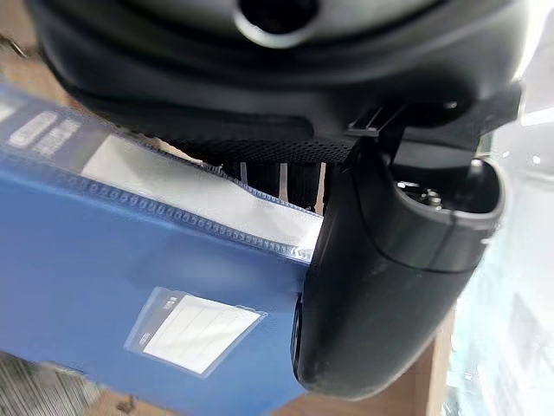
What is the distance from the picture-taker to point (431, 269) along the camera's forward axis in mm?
61

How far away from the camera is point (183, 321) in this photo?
117 millimetres

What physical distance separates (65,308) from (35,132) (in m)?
0.078

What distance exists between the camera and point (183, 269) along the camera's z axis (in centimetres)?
9.7

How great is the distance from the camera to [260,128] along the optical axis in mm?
62

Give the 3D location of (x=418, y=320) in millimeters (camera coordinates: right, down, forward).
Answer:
(36, 28, 72)

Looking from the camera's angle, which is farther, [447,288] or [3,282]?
[3,282]

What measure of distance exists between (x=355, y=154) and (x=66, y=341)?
0.170m

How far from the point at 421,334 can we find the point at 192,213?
3.15 inches

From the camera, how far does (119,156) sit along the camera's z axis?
0.290 feet

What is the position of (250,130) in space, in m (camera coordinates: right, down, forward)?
(-0.009, -0.021, 0.063)

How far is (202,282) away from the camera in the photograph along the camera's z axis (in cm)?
10.1

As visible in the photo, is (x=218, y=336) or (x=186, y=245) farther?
(x=218, y=336)

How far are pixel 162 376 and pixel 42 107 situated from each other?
146 mm

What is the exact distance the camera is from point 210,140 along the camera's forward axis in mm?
77

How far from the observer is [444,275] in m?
0.062

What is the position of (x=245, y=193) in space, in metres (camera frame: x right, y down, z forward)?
(-0.017, -0.009, 0.100)

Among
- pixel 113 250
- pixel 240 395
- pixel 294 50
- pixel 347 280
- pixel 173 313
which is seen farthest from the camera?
pixel 240 395

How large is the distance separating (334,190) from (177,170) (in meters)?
0.057

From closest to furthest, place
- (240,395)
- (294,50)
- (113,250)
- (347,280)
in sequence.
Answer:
(294,50)
(347,280)
(113,250)
(240,395)

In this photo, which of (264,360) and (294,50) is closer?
(294,50)

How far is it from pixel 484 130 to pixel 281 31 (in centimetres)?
4.6

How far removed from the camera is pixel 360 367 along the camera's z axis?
3.39 inches
